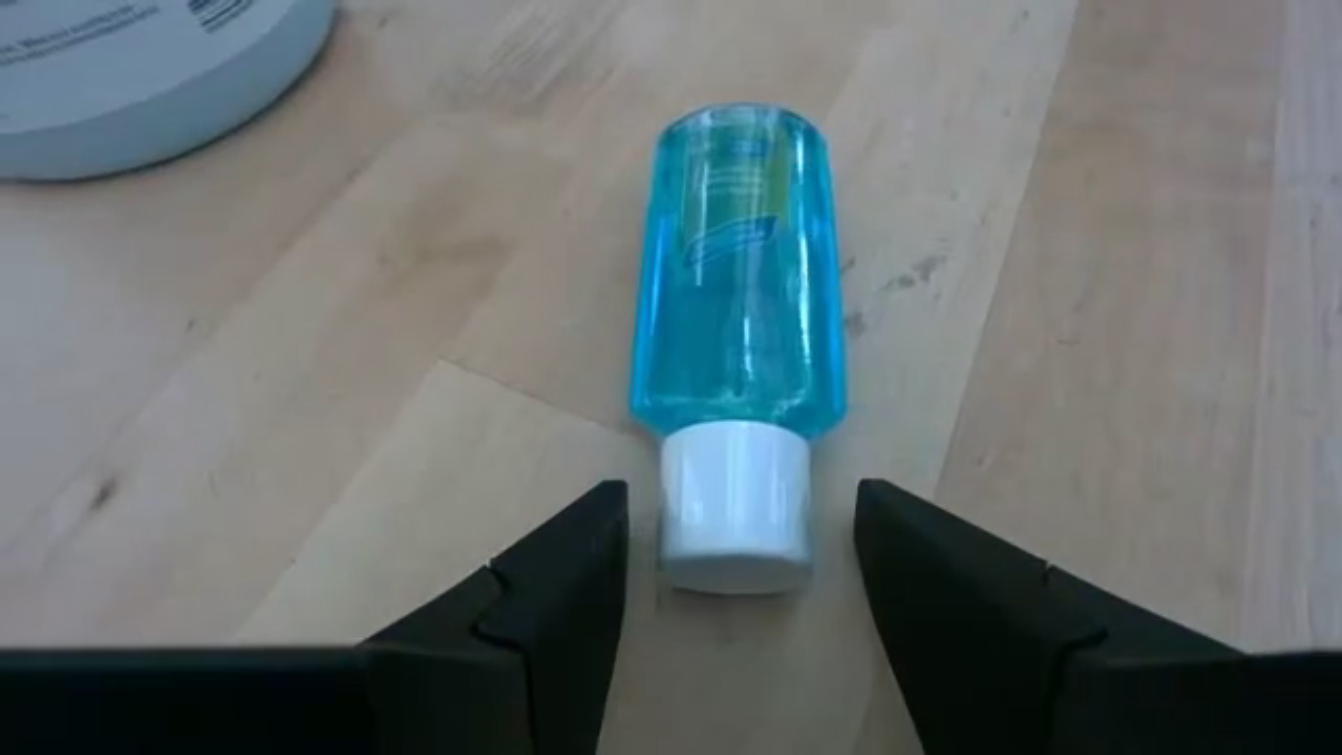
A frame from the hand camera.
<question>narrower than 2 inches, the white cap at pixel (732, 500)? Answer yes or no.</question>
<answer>yes</answer>
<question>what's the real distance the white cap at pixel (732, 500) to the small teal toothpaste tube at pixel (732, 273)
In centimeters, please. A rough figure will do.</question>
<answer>4 centimeters</answer>
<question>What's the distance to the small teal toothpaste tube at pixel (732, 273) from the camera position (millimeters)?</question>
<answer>107 millimeters</answer>
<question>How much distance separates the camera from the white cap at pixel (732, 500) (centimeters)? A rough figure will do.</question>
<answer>9 centimeters</answer>
